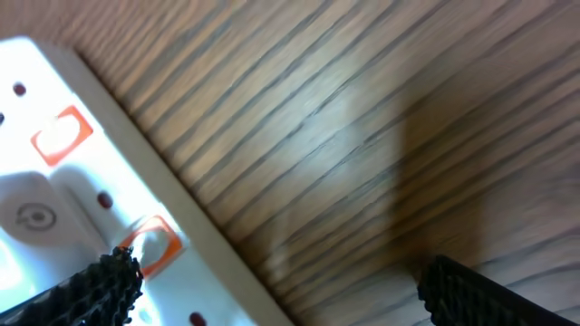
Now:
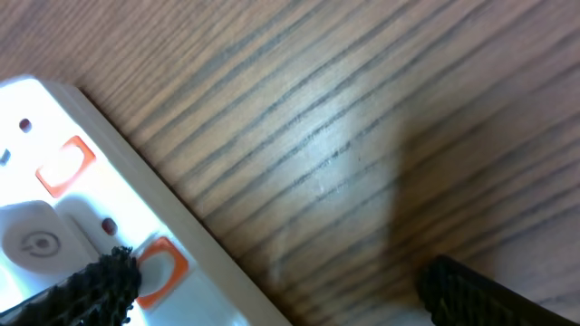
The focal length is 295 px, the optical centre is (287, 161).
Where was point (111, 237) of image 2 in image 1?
[107, 210]
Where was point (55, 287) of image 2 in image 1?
on the gripper
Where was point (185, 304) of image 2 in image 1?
[179, 282]
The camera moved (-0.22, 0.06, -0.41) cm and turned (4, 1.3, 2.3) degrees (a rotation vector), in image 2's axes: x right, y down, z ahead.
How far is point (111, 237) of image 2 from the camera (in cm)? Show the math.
Match in image 1: (107, 210)
Lens distortion: small
With the camera's turn undone = (107, 210) rotated by (-4, -1.3, -2.3) degrees = (97, 240)
Parallax in x = 97 - 111 = -14 px
Pixels from centre = 97 - 287 = -190 px
Depth = (focal length · move right - pixels from centre · move ahead) / parallax = (295 · (-0.22) - (-190) · (-0.41)) / (-14) = (-64.9 - 77.9) / (-14) = -142.8 / (-14) = 10.2 cm
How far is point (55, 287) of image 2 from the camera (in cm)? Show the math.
Match in image 1: it moves with the camera, so can't triangulate
Depth ≈ 6.6 cm
